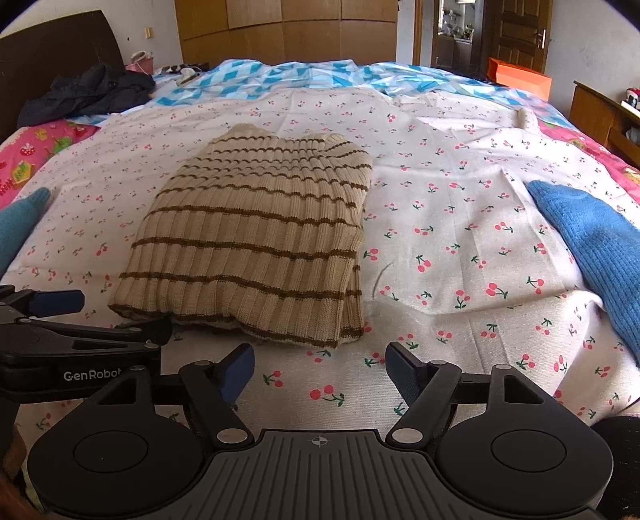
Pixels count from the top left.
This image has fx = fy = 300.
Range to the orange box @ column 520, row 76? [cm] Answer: 78.0
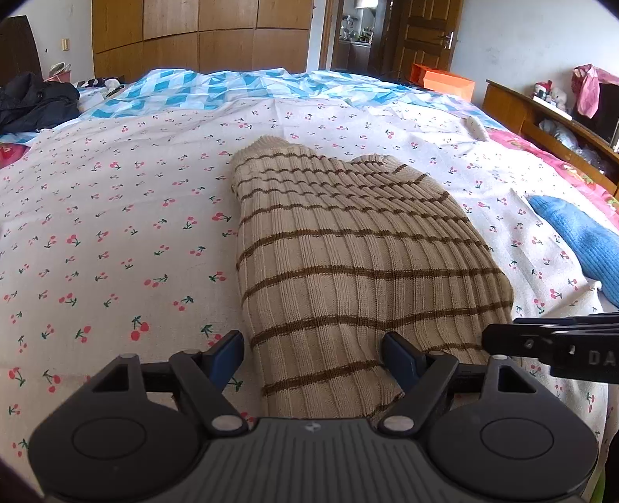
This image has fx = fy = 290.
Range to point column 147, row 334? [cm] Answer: 16.1
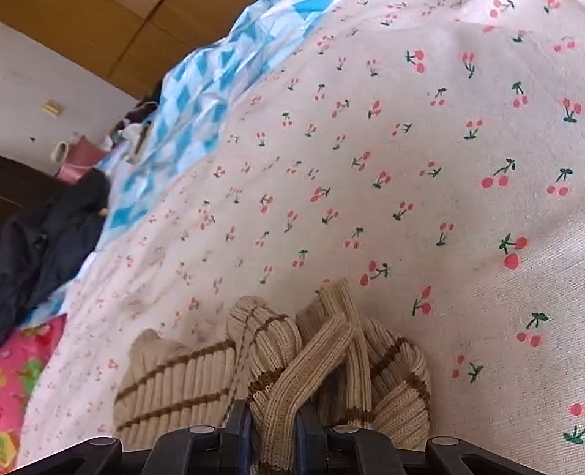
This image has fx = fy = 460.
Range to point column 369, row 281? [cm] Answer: 22.7
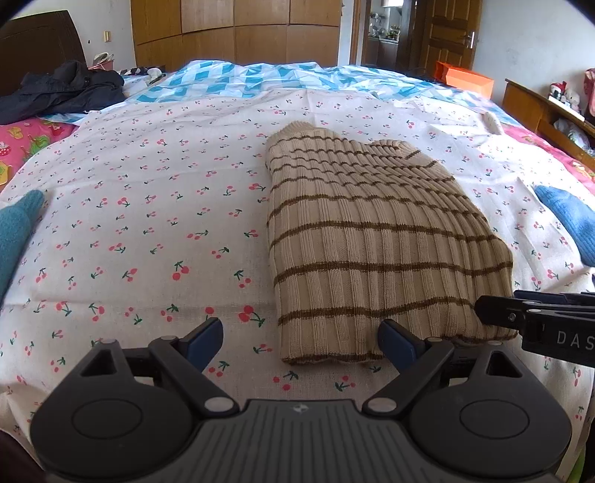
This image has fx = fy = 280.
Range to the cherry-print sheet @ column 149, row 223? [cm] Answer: 24.6
